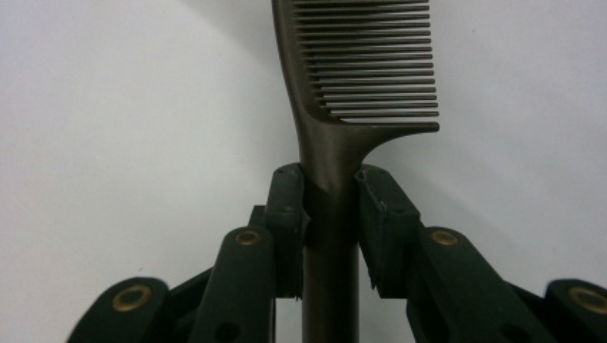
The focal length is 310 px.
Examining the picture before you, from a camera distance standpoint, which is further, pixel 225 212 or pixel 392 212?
pixel 225 212

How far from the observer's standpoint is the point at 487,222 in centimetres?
13.9

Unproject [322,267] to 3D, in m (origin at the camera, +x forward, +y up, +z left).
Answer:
(0.088, -0.028, -0.006)

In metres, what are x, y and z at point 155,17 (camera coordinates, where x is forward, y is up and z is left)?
(0.164, 0.082, 0.079)

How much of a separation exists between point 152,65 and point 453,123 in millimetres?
153

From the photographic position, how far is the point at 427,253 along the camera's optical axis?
0.208 feet

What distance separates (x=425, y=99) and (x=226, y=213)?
103 millimetres

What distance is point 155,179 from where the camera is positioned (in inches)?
6.05

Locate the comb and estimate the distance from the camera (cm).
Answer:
(337, 143), 8.3 cm

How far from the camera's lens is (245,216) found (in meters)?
0.148

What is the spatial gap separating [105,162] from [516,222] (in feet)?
0.650

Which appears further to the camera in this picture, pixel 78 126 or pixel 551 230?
pixel 78 126

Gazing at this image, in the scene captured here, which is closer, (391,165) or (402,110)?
(402,110)

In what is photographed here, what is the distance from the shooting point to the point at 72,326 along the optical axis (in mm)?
148

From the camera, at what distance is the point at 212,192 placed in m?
0.150

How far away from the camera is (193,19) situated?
0.163 m

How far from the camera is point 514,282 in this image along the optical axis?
0.135 metres

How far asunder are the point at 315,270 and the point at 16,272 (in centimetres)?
16.1
